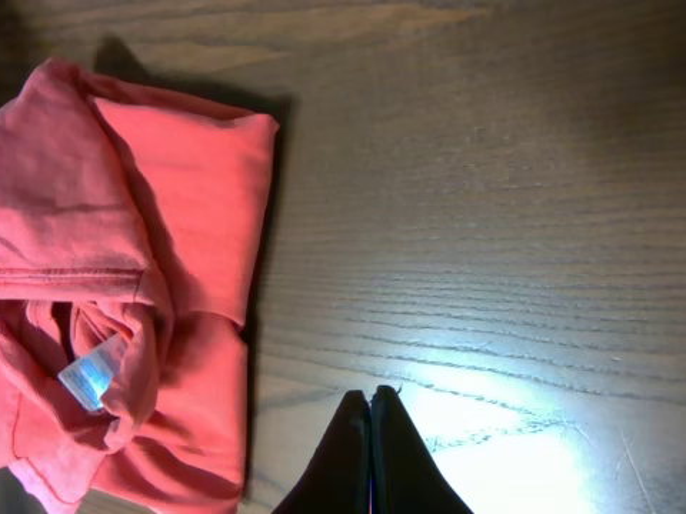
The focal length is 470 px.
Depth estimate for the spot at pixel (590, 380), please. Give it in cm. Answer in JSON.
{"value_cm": 19.4}
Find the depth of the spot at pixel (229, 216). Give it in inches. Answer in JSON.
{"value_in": 9.4}
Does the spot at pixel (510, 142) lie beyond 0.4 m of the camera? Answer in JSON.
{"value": false}
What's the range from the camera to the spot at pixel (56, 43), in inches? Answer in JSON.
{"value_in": 12.6}
